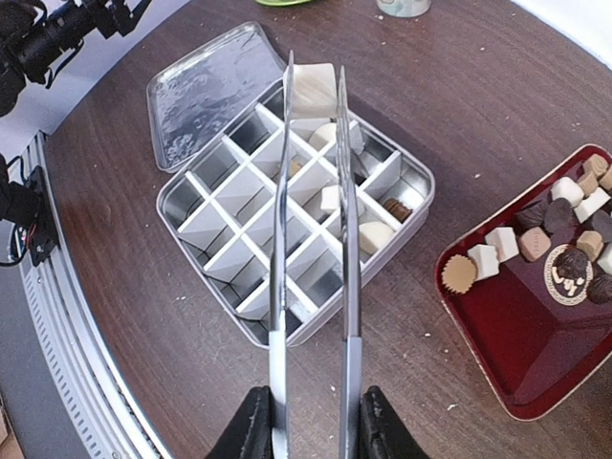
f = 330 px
Should a stitched panorama frame go on the left or right edge to reveal more space on the white chocolate cube at (502,238)'s side of the gripper?
a) left
b) right
-> b
Pulling the white chocolate cube at (502,238) toward the side edge of the photo it's closest to: left or right?
a) left
b) right
-> b
